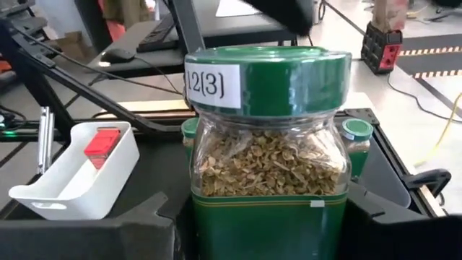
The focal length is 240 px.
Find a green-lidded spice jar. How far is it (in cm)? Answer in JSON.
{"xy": [271, 167], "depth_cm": 6.6}
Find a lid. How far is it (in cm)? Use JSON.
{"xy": [358, 129], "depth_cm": 36.8}
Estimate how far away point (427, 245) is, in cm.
4.6
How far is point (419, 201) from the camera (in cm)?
36.7
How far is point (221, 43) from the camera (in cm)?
72.2
